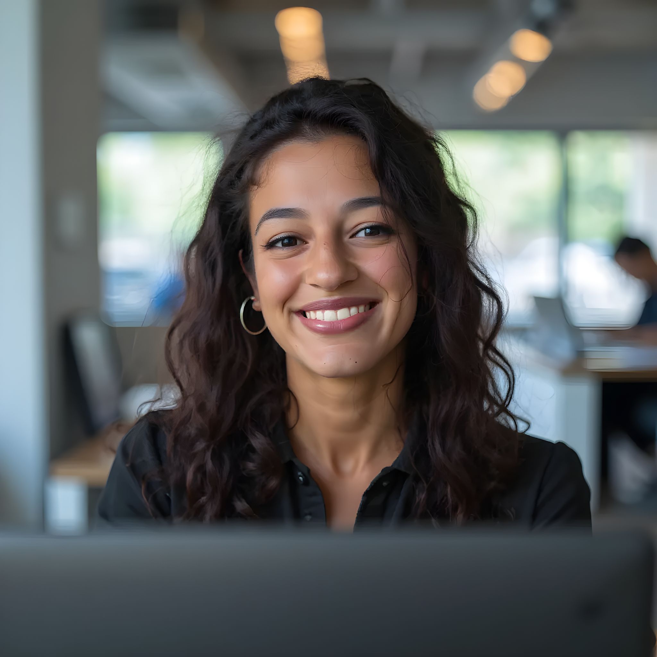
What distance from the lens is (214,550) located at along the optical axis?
44 cm

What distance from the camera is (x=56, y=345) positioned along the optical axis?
96.3 inches

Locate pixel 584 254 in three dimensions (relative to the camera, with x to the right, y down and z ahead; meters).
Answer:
(2.67, -0.77, 7.73)

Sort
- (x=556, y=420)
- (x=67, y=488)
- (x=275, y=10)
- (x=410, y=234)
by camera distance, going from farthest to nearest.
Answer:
(x=275, y=10) → (x=556, y=420) → (x=67, y=488) → (x=410, y=234)

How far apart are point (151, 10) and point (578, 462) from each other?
4.83m

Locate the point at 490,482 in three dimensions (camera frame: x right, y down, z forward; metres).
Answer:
(0.27, 0.25, 1.23)

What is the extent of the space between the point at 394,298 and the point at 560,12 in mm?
4038

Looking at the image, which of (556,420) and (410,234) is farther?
(556,420)

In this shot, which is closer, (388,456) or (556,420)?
(388,456)

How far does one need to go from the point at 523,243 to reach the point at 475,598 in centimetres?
773

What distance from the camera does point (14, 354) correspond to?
2326 millimetres

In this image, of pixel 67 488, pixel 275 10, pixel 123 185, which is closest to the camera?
pixel 67 488

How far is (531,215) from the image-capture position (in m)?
7.80

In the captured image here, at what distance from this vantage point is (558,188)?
7707 millimetres

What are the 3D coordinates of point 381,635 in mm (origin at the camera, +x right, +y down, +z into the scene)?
(31, 183, 442)

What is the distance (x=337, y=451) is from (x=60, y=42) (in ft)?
6.21

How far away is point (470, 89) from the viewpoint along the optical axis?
24.8 feet

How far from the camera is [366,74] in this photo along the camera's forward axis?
745 cm

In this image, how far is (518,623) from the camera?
1.45 feet

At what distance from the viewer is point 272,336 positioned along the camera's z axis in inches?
53.6

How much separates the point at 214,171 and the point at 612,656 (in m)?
1.14

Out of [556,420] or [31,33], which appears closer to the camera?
[31,33]

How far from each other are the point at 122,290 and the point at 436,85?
4052mm
